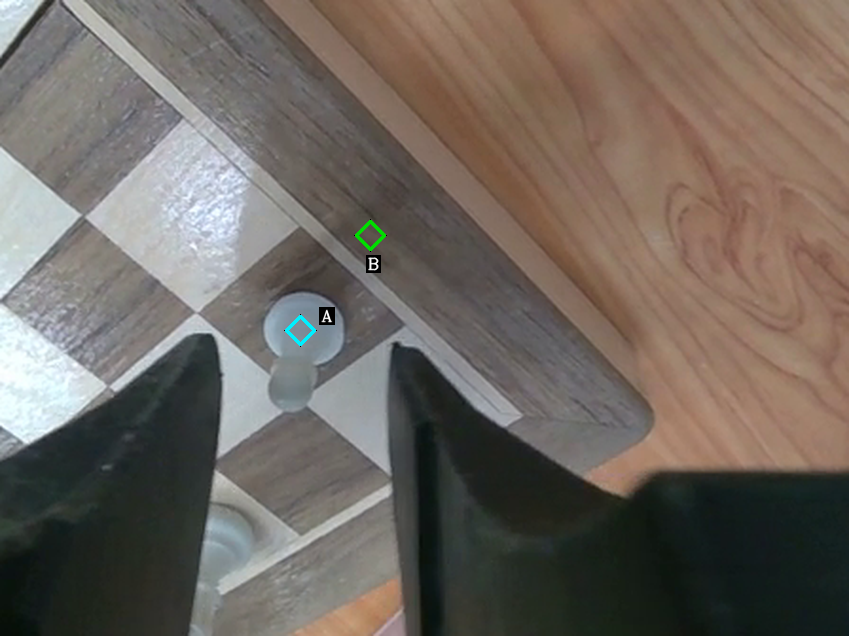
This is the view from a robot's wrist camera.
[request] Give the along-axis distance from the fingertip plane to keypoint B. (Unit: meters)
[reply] Approx. 0.019 m.
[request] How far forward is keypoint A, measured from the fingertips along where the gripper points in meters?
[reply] Approx. 0.011 m.
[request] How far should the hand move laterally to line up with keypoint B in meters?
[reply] Right by 0.013 m.
